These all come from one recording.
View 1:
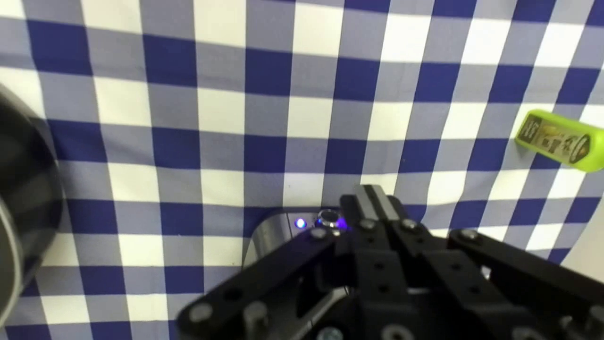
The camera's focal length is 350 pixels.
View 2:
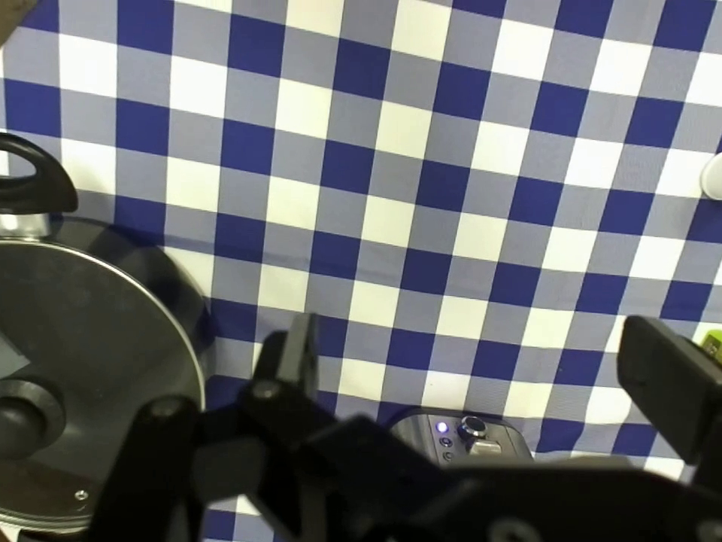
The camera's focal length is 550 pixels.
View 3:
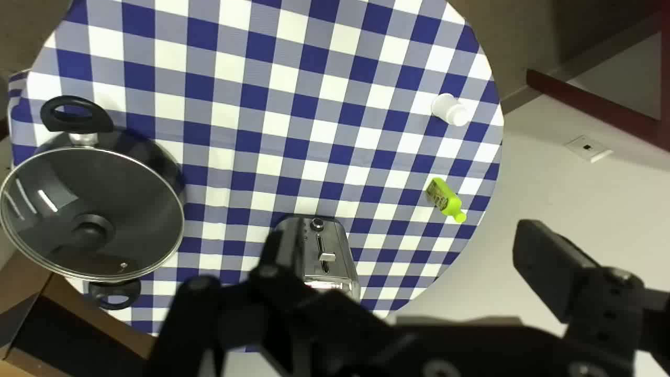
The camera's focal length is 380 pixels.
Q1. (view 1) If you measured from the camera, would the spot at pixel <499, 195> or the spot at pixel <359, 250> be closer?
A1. spot at pixel <359, 250>

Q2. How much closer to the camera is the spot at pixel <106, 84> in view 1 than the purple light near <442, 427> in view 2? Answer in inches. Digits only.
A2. 8.5

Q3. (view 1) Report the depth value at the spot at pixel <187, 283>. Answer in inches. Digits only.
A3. 16.1

